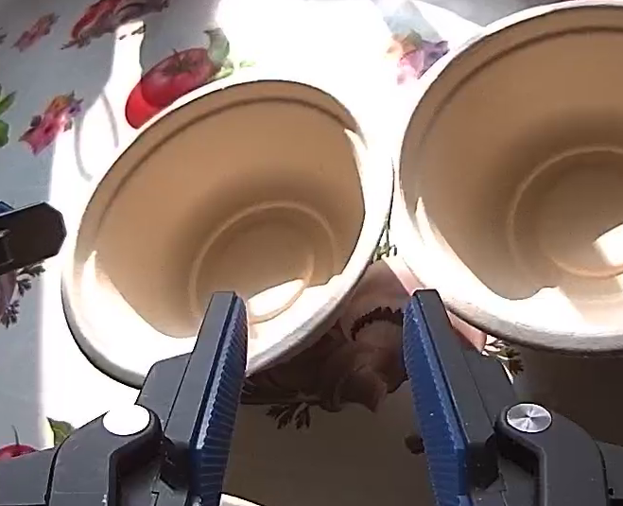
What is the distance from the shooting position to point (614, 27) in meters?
0.175

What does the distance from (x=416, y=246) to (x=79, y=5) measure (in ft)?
1.498

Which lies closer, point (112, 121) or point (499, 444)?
point (499, 444)

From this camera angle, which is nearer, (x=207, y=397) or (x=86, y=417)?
(x=207, y=397)

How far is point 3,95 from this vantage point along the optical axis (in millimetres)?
432

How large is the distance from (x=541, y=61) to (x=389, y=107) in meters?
0.085

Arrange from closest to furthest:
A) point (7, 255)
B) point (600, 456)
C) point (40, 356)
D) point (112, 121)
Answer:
1. point (600, 456)
2. point (7, 255)
3. point (40, 356)
4. point (112, 121)

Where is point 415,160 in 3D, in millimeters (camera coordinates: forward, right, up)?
(182, 33, 29)

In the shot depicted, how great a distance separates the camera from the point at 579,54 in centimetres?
18.6

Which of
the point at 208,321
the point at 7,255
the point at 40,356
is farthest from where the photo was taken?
the point at 40,356

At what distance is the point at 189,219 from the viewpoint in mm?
249

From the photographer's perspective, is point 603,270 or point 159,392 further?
point 603,270

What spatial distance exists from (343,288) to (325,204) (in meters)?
0.074

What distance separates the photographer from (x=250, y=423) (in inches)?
8.19

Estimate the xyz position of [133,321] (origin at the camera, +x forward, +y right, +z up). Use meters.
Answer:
(0.214, -0.067, -0.027)

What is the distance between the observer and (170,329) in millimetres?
222

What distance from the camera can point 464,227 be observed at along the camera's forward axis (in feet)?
0.619

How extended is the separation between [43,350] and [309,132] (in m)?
0.169

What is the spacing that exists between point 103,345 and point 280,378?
2.58 inches

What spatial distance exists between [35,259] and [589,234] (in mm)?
190

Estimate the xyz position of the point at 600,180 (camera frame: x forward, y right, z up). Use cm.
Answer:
(19.4, 10.6, 2.4)

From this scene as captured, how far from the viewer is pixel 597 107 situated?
0.192 meters

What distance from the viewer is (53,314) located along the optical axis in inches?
10.80
